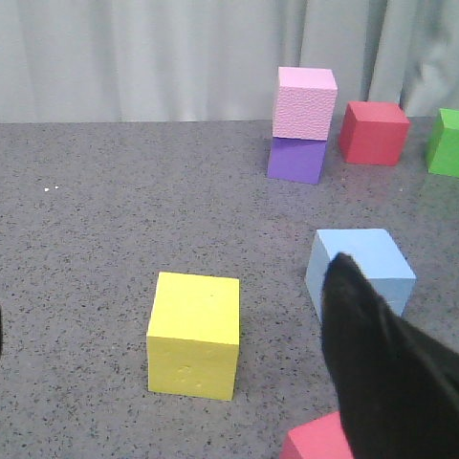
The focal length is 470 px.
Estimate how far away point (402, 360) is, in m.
0.07
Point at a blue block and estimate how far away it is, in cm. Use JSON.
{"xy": [373, 248], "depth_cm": 37.6}
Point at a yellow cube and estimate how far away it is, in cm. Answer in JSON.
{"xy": [194, 324], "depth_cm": 31.0}
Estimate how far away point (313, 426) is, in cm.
25.6
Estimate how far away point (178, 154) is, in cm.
62.3
